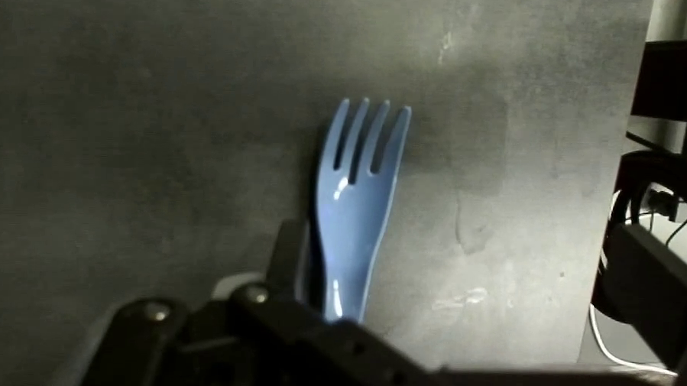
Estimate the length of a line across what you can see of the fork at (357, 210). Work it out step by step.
Actual size ≈ 2.6 cm
Edges: (314, 201), (387, 217)
Apparent size = √((387 - 314)² + (217 - 201)²) = 75 px
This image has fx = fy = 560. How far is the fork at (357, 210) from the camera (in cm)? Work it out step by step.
Distance = focal length × actual size / apparent size = 560 × 2.6 / 75 = 19.4 cm
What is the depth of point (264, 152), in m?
0.177
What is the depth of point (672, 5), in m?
1.309
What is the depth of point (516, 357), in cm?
22.5
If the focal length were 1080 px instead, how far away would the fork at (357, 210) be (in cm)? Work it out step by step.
Distance = focal length × actual size / apparent size = 1080 × 2.6 / 75 = 37.4 cm
